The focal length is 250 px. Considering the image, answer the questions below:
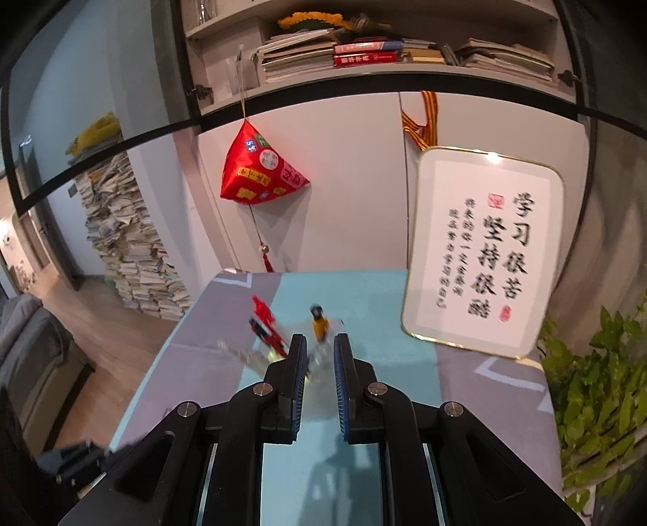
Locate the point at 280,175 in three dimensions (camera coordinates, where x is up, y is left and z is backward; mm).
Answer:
(214, 86, -494)

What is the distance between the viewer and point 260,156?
0.46 metres

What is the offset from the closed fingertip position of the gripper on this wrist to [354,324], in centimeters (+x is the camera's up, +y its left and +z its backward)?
(-3.2, -4.5, -22.0)

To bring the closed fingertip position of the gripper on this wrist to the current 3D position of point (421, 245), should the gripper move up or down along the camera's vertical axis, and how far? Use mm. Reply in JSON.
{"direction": "up", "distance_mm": 74}

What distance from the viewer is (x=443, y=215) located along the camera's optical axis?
0.26 metres

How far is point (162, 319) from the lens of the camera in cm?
123.4

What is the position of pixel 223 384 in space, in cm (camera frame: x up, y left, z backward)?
(-14.6, 13.2, -29.5)

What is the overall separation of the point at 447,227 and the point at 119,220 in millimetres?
1245

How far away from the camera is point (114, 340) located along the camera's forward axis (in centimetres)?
113.6

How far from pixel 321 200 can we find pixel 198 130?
1.322ft

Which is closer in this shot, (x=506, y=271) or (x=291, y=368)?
(x=291, y=368)

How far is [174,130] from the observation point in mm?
450

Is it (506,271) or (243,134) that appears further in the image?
(243,134)

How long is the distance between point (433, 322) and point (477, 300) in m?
0.06

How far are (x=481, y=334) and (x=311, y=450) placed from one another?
0.24m

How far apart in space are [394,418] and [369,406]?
0.01 metres

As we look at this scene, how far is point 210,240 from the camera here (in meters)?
0.67

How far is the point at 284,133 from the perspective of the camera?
1.631 feet

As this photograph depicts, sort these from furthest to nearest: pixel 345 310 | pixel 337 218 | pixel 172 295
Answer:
pixel 172 295
pixel 337 218
pixel 345 310

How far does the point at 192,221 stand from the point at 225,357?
470 millimetres

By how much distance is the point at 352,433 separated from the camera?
6.5 cm

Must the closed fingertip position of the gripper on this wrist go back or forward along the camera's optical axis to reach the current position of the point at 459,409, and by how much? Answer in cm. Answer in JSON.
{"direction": "back", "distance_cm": 6.6}

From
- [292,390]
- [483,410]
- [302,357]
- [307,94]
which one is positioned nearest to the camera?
[292,390]

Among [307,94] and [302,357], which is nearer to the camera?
[302,357]

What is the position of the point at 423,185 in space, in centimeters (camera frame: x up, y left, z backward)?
(10.7, -12.0, -26.4)

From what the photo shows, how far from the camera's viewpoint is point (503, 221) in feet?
0.73

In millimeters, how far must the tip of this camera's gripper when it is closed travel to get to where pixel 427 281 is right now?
204
